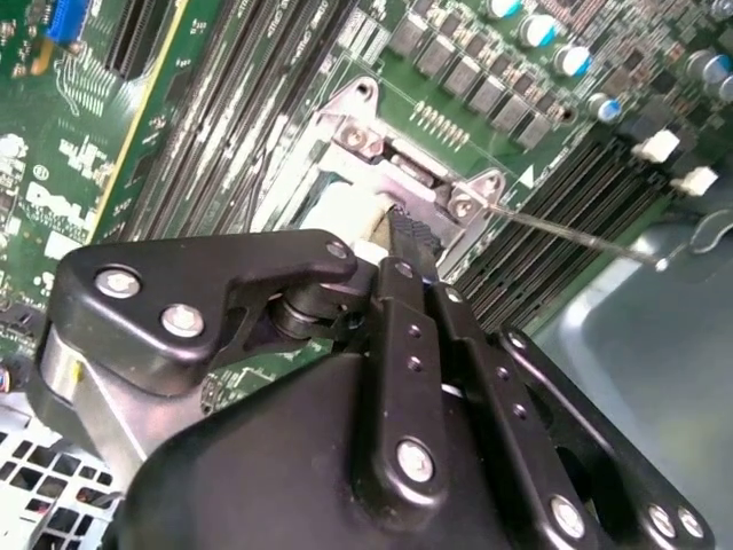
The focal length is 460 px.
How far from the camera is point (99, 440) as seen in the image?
69 millimetres

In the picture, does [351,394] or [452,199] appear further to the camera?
[452,199]

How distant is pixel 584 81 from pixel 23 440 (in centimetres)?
31.5

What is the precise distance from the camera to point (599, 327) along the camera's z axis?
177 millimetres

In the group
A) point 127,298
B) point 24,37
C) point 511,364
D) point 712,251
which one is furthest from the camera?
point 712,251

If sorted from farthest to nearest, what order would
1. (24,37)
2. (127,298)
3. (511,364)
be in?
(24,37) → (511,364) → (127,298)

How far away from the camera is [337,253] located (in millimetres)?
113

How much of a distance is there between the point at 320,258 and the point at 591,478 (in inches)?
2.93

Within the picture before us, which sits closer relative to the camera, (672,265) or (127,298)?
(127,298)

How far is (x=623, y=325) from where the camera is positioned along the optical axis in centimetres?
16.8

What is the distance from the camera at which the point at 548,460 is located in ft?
0.245

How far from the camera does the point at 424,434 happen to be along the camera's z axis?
0.221 feet

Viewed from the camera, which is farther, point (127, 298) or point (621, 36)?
point (621, 36)

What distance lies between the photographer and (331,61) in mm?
143

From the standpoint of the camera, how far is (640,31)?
5.50 inches

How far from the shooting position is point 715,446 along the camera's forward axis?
0.404ft

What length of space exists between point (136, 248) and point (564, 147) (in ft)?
0.463

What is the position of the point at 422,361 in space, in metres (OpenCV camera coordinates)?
(0.011, 0.017, 0.085)

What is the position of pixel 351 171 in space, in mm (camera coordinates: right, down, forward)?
(-5, -35, 155)

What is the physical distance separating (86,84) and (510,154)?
144 millimetres

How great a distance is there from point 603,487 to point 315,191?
12.0cm

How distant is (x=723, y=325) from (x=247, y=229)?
161mm

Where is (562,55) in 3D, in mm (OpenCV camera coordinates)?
(61, -67, 138)
